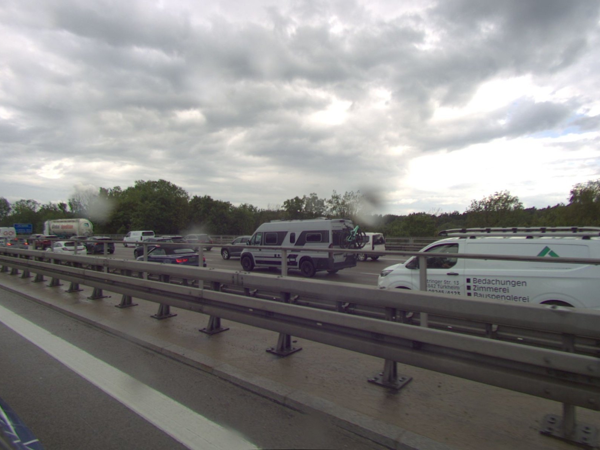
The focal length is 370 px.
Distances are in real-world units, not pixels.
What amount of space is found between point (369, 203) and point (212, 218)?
3065cm

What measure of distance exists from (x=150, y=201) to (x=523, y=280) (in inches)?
3091

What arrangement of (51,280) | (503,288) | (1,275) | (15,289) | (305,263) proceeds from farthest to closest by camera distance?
(305,263) → (1,275) → (51,280) → (15,289) → (503,288)

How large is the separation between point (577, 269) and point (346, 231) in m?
9.88

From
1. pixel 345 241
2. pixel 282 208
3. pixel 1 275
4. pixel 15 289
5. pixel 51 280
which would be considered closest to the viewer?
pixel 15 289

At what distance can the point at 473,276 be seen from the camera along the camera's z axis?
26.4 feet

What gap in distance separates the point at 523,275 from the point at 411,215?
61691 mm

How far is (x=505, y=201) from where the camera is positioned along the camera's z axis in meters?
74.3

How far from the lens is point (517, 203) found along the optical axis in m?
73.9

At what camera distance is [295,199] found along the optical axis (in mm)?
70697

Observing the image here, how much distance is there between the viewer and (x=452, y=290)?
27.4 feet

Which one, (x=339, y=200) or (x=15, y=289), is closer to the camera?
(x=15, y=289)

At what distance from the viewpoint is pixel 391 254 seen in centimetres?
496

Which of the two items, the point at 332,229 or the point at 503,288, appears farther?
the point at 332,229

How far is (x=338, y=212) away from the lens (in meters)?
67.3

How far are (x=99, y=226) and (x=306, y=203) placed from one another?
41718mm

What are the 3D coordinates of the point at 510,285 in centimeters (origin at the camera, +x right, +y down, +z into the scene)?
(423, 119, 759)

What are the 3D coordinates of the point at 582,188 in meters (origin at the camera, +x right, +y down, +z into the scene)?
(28.48, -3.55, 38.03)

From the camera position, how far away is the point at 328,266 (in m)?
15.9

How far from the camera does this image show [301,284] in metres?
14.9

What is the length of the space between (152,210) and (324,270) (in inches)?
2684

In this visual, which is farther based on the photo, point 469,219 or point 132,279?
point 469,219

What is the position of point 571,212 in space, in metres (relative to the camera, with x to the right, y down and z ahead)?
(27.79, -1.23, 38.56)
